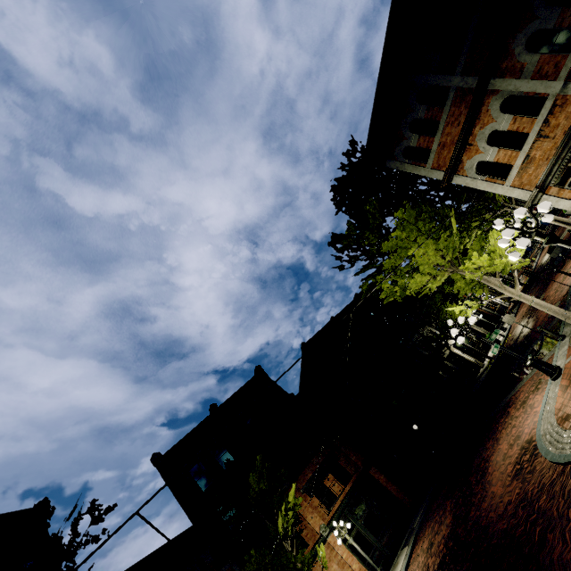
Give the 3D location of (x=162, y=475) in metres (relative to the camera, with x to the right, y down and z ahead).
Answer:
(-8.59, 13.27, 19.98)

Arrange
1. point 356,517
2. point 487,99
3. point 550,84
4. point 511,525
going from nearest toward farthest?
point 511,525
point 550,84
point 487,99
point 356,517

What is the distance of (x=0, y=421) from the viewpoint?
75.5m

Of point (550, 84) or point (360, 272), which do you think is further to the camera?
point (360, 272)

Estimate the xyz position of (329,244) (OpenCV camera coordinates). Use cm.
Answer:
(226, -213, 1462)

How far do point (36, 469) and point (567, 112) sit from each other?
376 feet

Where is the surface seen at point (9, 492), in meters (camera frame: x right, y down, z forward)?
(-67.28, 50.54, 69.56)

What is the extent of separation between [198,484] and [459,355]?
26.0 meters

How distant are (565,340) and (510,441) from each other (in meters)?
4.41

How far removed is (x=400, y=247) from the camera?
12258 millimetres

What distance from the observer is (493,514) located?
902cm

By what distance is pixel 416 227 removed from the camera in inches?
457

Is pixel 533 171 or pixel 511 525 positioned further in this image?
pixel 533 171

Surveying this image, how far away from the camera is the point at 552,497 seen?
6.72 metres

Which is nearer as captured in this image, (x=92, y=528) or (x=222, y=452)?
(x=222, y=452)

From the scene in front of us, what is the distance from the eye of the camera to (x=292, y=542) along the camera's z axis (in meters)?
17.6

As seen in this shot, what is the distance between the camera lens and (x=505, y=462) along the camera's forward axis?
408 inches

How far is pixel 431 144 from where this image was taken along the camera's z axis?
11.1 meters

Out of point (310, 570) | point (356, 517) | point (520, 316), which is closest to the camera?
point (310, 570)

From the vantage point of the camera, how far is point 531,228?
6.54 metres

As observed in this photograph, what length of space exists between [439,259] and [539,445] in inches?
269

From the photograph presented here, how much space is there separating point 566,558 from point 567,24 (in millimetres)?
12540

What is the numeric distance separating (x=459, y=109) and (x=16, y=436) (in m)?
113
